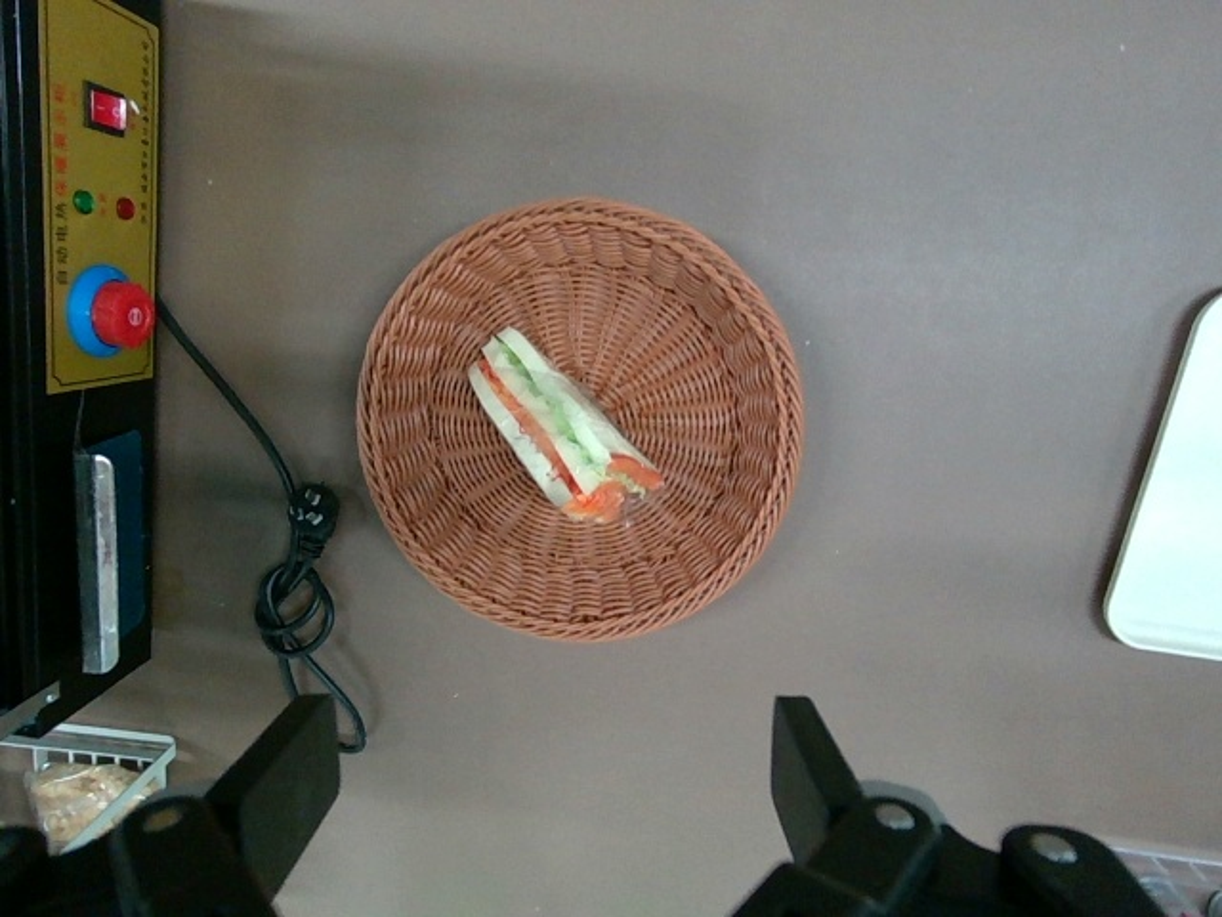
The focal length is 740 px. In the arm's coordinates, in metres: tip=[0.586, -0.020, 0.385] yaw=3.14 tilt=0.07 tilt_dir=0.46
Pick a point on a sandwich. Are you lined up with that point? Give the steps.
Sandwich: pixel (564, 430)
Where the gripper would land: (625, 451)
Offset right in the image ≈ -0.039 m
Offset up in the image ≈ 0.014 m
Image right, in the arm's axes = (cos(yaw), sin(yaw)) = (cos(3.14), sin(3.14)) = (-1.000, 0.002)
Image up, in the arm's axes = (-sin(yaw), cos(yaw)) = (-0.002, -1.000)
Move = offset right × image right + offset up × image up = -0.039 × (-1.000, 0.002) + 0.014 × (-0.002, -1.000) = (0.039, -0.014) m
New position = tip + move = (0.586, -0.020) + (0.039, -0.014) = (0.625, -0.034) m
Distance to move = √(0.039² + (-0.014)²) = 0.041 m
Lined up (within 0.02 m)? 0.041 ≥ 0.02, so no
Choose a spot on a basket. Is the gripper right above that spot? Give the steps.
Basket: pixel (571, 608)
Where the gripper would land: (625, 451)
Offset right in the image ≈ -0.041 m
Offset up in the image ≈ -0.117 m
Image right, in the arm's axes = (cos(yaw), sin(yaw)) = (cos(3.14), sin(3.14)) = (-1.000, 0.002)
Image up, in the arm's axes = (-sin(yaw), cos(yaw)) = (-0.002, -1.000)
Move = offset right × image right + offset up × image up = -0.041 × (-1.000, 0.002) + (-0.117) × (-0.002, -1.000) = (0.041, 0.117) m
New position = tip + move = (0.586, -0.020) + (0.041, 0.117) = (0.627, 0.097) m
Distance to move = √(0.041² + 0.117²) = 0.124 m
Lined up (within 0.02 m)? 0.124 ≥ 0.02, so no
